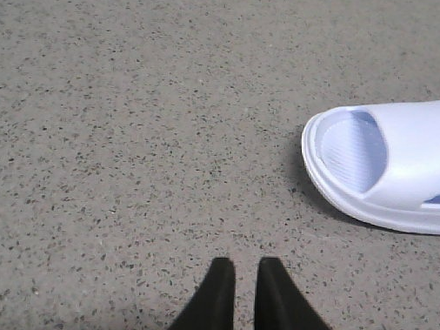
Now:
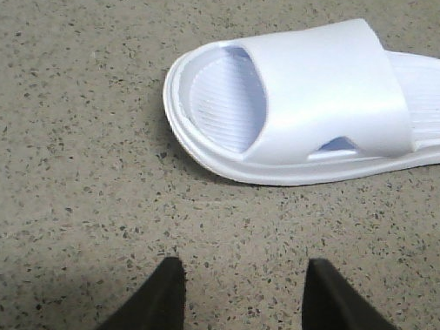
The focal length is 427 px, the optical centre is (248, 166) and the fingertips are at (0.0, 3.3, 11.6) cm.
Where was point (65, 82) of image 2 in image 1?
[225, 127]
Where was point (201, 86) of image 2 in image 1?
[330, 138]
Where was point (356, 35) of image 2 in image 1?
out of view
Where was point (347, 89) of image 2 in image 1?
out of view
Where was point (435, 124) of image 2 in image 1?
out of view
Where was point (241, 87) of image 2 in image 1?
[361, 144]
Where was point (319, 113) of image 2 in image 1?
[434, 167]
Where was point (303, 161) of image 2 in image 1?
[416, 209]
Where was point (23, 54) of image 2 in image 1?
[198, 105]
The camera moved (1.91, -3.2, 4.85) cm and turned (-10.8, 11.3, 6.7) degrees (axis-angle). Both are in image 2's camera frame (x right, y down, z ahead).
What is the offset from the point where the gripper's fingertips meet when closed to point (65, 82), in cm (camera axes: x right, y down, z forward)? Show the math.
Same point in image 1: (225, 127)
Lens distortion: small
Corrected for the turn = (225, 127) rotated by (10.8, -11.3, -6.7) degrees = (126, 49)
Parallax in x = 126 - 65 = 61 px
Pixels from centre = 126 - 248 = -122 px
Depth = (focal length * move right - pixels from centre * move ahead) / parallax = (427 * 1.91 - (-122) * 4.85) / 61 = (815.57 - (-591.7)) / 61 = 1407.27 / 61 = 23.1 cm
Right of the camera = (x - centre x) * depth / focal length = (65 - 248) * 23.1 / 427 = -9.9 cm
Down from the camera = (y - centre y) * depth / focal length = (82 - 166) * 23.1 / 427 = -4.5 cm
From the fingertips = (right, down, depth) - fingertips = (-9.9, -4.5, 23.1) - (0.0, 3.3, 11.6) = (-9.9, -7.8, 11.5) cm
Between the fingers? no
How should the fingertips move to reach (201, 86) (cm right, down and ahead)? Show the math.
Same point in image 1: (330, 138)
Lens distortion: small
Corrected for the turn = (330, 138) rotated by (10.8, -11.3, -6.7) degrees = (237, 52)
Parallax in x = 237 - 201 = 36 px
Pixels from centre = 237 - 248 = -11 px
Depth = (focal length * move right - pixels from centre * move ahead) / parallax = (427 * 1.91 - (-11) * 4.85) / 36 = (815.57 - (-53.35)) / 36 = 868.92 / 36 = 24.1 cm
Right of the camera = (x - centre x) * depth / focal length = (201 - 248) * 24.1 / 427 = -2.7 cm
Down from the camera = (y - centre y) * depth / focal length = (86 - 166) * 24.1 / 427 = -4.5 cm
From the fingertips = (right, down, depth) - fingertips = (-2.7, -4.5, 24.1) - (0.0, 3.3, 11.6) = (-2.7, -7.8, 12.5) cm
Between the fingers? no
